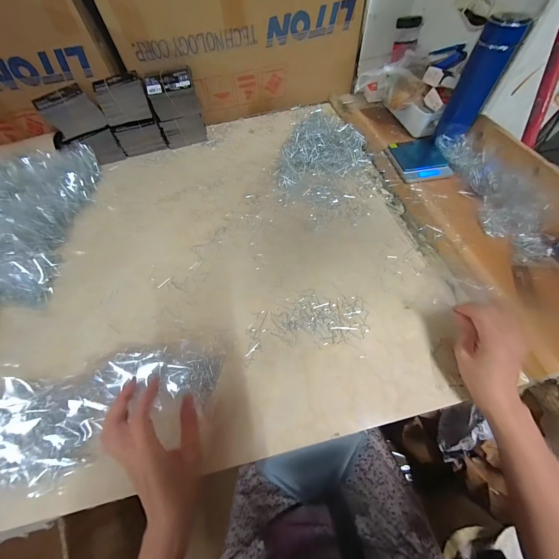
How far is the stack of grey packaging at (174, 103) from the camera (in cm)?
62.7
